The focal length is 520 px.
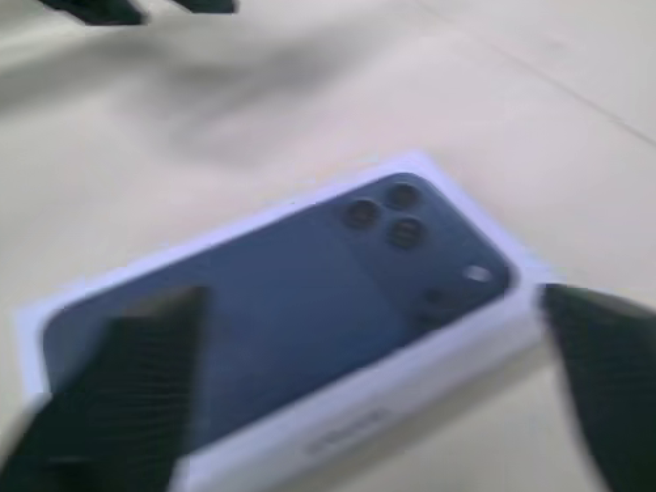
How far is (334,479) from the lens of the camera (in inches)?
6.18

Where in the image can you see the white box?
(350,431)

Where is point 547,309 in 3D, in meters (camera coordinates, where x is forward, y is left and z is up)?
(0.099, -0.043, -0.012)

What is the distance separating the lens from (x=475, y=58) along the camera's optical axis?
337 millimetres

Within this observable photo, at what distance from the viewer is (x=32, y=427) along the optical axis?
6.1 cm

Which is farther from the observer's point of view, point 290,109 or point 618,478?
point 290,109

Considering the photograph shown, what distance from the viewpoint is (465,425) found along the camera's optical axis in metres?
0.162

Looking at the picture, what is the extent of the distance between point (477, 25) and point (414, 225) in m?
0.230

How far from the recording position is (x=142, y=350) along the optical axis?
72mm

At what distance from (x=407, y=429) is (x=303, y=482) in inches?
1.45

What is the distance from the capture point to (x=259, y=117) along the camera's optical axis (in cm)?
31.2

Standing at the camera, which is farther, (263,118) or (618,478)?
(263,118)

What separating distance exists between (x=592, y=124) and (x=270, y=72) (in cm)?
19.8

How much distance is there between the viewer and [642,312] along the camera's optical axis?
0.078 meters

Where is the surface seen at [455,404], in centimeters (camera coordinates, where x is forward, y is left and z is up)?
(16.6, -4.1, -5.2)

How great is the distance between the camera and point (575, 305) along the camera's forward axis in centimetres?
9.0

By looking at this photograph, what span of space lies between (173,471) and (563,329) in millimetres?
71
